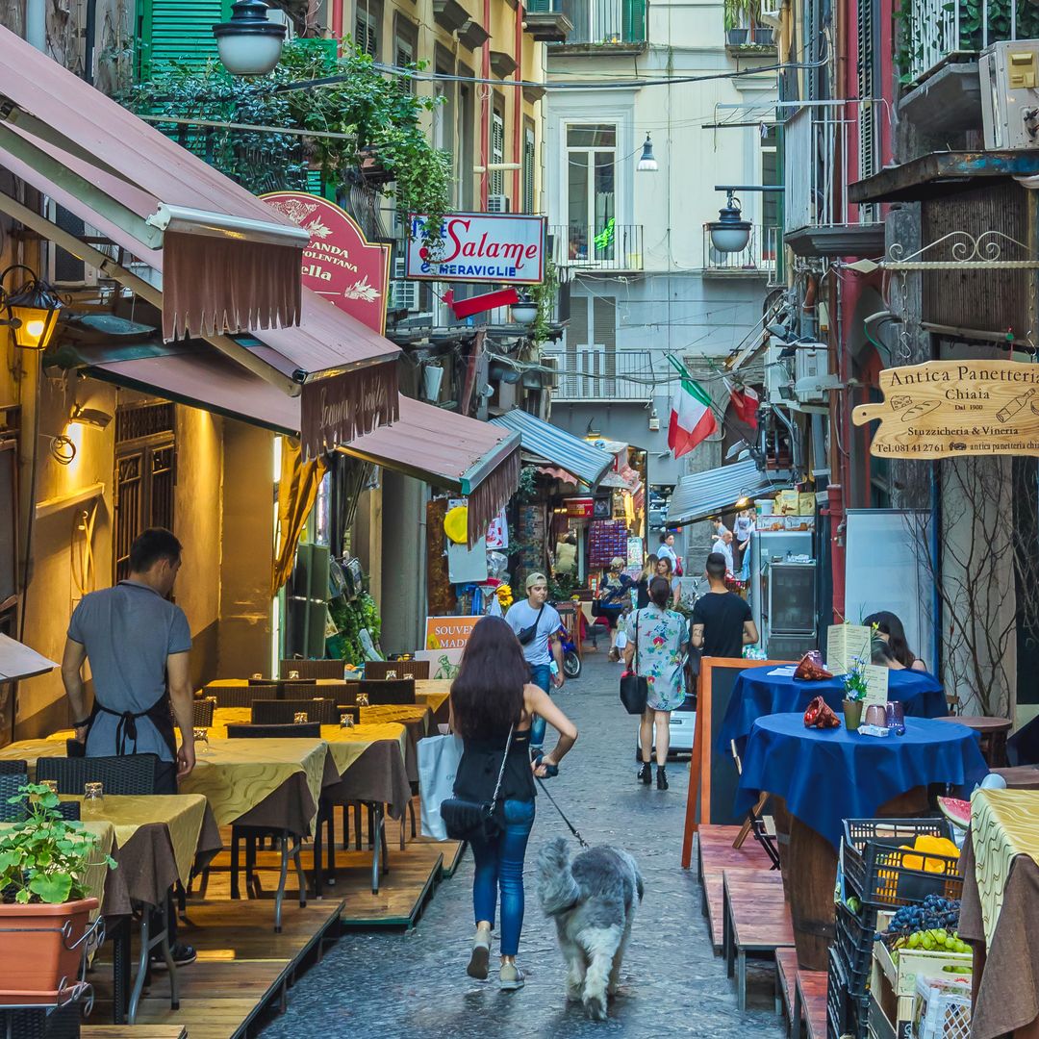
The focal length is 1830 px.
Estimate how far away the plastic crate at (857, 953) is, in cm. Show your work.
Endpoints: (860, 904), (855, 994)
Physical size ~ 29.6 cm
Size in the image = sqrt((860 - 855)**2 + (994 - 904)**2) = 90 px
Depth = focal length * physical size / size in the image = 1830 * 29.6 / 90 = 601.9 cm
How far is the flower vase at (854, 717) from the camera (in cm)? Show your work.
Endpoints: (853, 701), (853, 731)
Physical size ~ 13.2 cm
Size in the image = 731 - 701 = 30 px
Depth = focal length * physical size / size in the image = 1830 * 13.2 / 30 = 805.2 cm
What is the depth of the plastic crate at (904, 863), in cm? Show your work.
Endpoints: (839, 863), (958, 863)
Physical size ~ 39.0 cm
Size in the image = 958 - 839 = 119 px
Depth = focal length * physical size / size in the image = 1830 * 39.0 / 119 = 599.7 cm
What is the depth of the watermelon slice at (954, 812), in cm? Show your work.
Endpoints: (938, 806), (970, 806)
Physical size ~ 11.2 cm
Size in the image = 970 - 938 = 32 px
Depth = focal length * physical size / size in the image = 1830 * 11.2 / 32 = 640.5 cm
